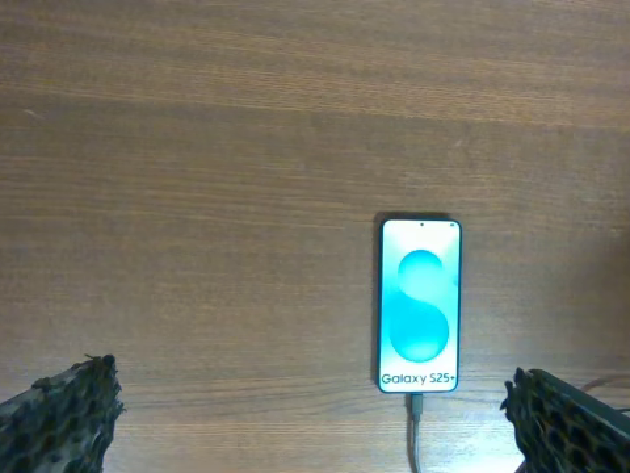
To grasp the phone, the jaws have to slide right.
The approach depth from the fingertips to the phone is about 24.3cm.
